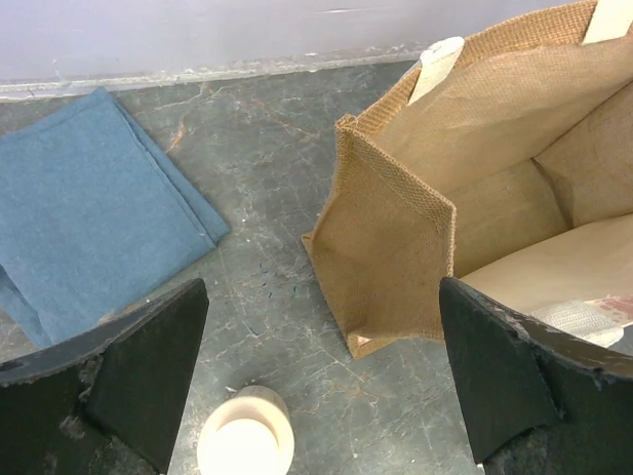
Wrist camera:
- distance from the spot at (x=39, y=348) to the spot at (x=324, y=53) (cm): 46
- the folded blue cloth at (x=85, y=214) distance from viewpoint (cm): 42
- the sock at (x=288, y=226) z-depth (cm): Sock not visible.
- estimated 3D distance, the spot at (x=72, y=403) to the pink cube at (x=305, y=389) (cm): Not in the image.
